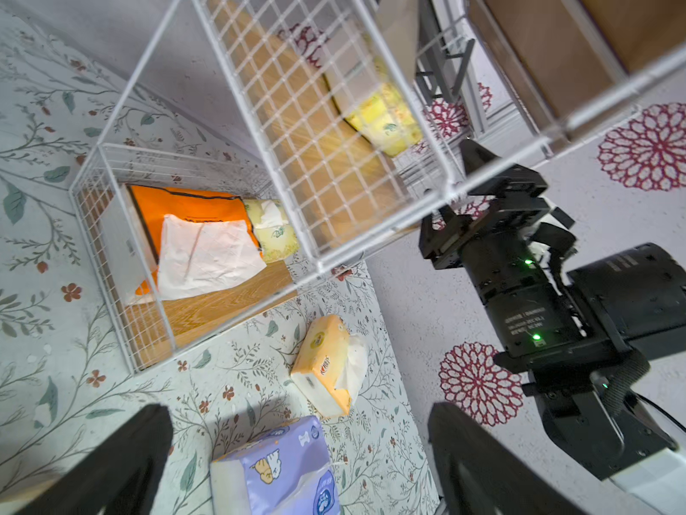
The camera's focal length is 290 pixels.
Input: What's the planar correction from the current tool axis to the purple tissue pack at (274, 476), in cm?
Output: left by 3.3 cm and down by 22.9 cm
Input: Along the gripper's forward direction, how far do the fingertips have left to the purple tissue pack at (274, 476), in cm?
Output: 10.2 cm
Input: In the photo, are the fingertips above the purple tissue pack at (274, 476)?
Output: yes
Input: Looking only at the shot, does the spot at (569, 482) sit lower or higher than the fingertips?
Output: lower
